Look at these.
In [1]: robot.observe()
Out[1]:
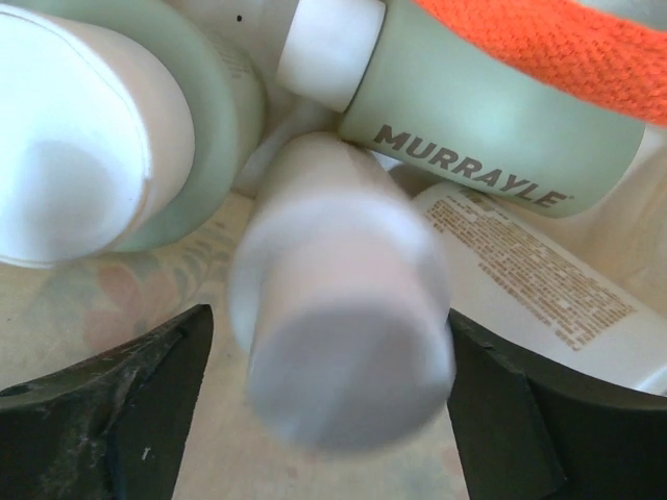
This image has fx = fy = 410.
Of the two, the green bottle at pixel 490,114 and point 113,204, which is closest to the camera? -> point 113,204
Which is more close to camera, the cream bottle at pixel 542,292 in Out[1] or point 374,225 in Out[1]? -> point 374,225 in Out[1]
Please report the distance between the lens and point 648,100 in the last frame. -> approx. 82 mm
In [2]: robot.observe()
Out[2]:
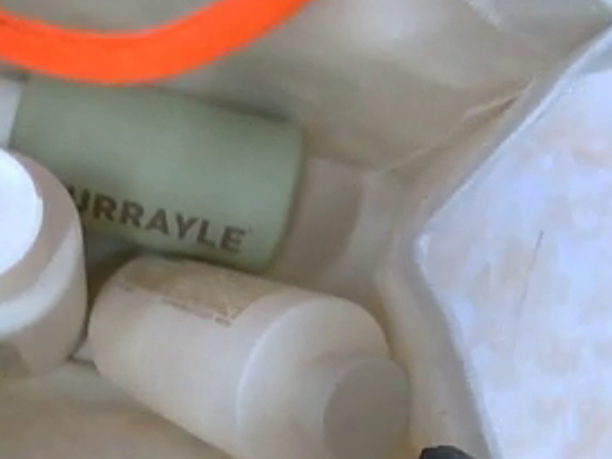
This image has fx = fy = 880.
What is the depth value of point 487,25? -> approx. 221 mm
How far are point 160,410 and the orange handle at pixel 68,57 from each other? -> approx. 143 mm
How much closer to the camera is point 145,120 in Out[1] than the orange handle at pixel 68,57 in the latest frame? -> 210 mm
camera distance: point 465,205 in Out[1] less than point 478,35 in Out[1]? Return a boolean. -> false
